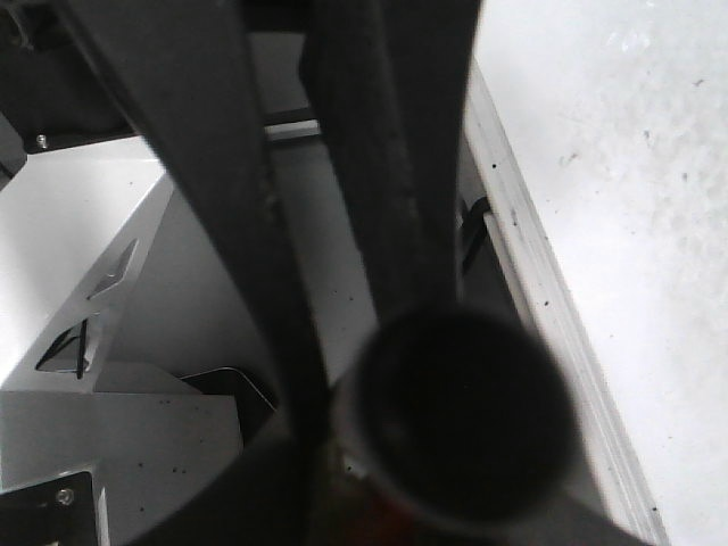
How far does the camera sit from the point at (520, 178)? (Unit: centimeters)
28.3 centimeters.
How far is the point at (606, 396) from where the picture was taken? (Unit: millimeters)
239 millimeters.
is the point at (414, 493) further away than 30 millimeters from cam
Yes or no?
Yes.
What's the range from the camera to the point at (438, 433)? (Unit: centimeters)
6.8 centimeters.
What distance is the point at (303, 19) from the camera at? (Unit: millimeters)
105 millimeters.
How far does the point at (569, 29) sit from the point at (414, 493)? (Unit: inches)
10.6 inches.
